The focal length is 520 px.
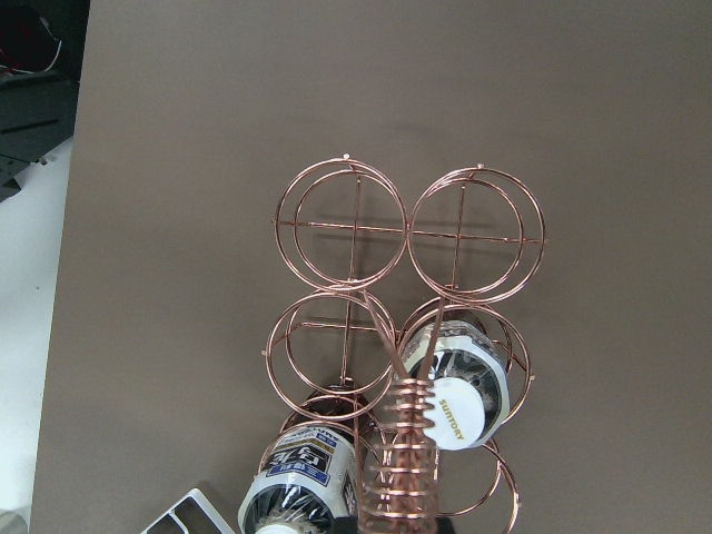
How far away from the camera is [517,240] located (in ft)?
1.469

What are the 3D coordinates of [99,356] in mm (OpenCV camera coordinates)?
(-234, 79, 471)

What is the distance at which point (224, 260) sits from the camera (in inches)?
18.29

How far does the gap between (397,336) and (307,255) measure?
0.107m

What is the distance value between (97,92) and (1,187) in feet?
0.582

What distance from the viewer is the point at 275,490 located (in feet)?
0.899

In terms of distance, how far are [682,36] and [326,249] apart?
14.11 inches

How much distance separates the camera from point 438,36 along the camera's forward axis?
1.487ft

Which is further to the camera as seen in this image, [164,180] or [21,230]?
[21,230]

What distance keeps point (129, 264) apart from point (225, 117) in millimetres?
158

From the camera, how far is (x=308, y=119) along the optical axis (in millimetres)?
460

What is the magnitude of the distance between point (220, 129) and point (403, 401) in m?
0.325

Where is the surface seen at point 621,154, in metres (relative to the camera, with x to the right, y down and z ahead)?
(0.228, -0.100, 0.446)

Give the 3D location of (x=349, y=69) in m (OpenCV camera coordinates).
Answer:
(-0.006, -0.177, 0.457)

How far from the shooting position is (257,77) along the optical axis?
462 mm

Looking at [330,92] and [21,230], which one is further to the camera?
[21,230]

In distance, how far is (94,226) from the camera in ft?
1.541

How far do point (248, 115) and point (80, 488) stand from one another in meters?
0.374

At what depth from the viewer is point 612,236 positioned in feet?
1.466

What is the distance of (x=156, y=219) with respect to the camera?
467 mm

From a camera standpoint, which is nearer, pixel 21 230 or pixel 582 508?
pixel 582 508
